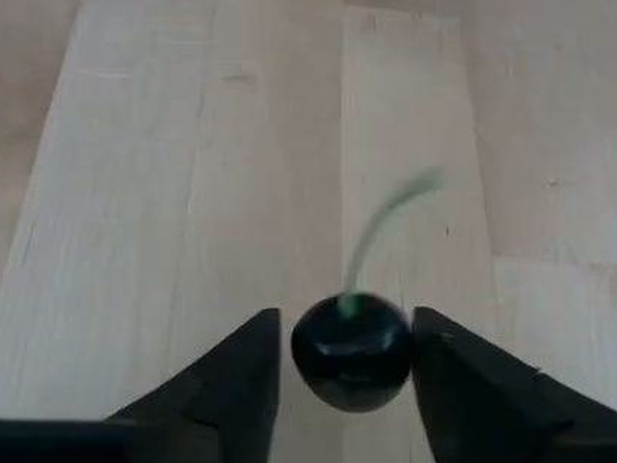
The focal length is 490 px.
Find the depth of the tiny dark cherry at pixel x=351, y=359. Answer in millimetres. About 92 millimetres.
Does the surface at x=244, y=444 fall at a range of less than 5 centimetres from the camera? no
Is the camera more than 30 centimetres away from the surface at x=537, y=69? no
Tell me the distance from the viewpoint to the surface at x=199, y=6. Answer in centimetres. 17.8 centimetres, roughly.
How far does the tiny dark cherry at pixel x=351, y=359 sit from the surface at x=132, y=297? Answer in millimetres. Close to 67 millimetres.
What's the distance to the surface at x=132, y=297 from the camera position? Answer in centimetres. It's about 12.8 centimetres away.
